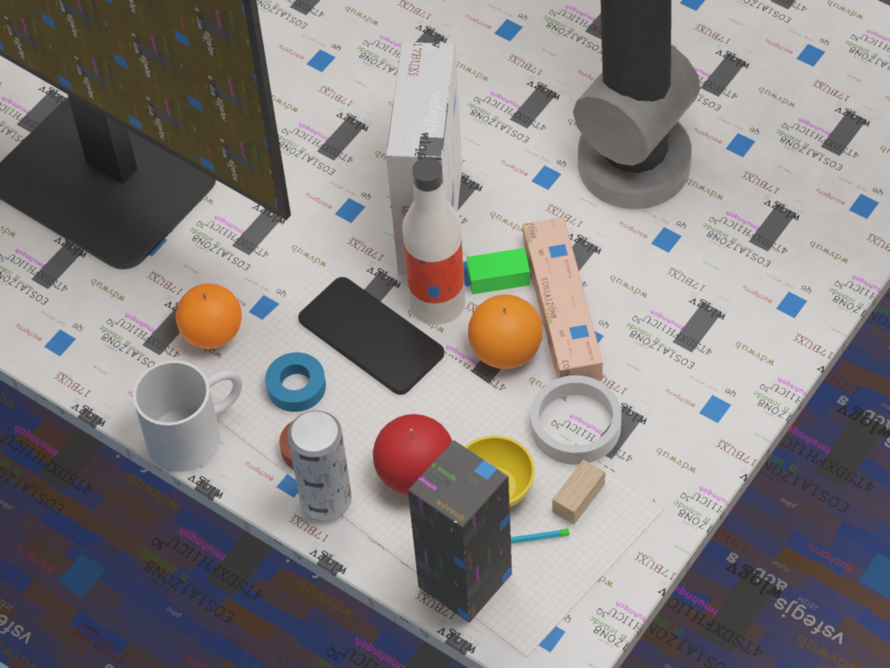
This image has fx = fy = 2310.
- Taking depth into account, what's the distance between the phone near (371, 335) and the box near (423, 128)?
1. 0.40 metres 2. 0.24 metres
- 2
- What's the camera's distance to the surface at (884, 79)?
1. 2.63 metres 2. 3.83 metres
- 1
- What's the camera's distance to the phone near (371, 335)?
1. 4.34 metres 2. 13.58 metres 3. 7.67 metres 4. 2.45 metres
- 4
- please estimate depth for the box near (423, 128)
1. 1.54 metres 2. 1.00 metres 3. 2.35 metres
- 3
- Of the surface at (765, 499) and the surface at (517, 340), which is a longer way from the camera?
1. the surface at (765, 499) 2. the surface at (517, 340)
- 1
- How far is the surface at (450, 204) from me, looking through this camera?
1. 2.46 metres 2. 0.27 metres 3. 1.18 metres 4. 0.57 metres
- 1
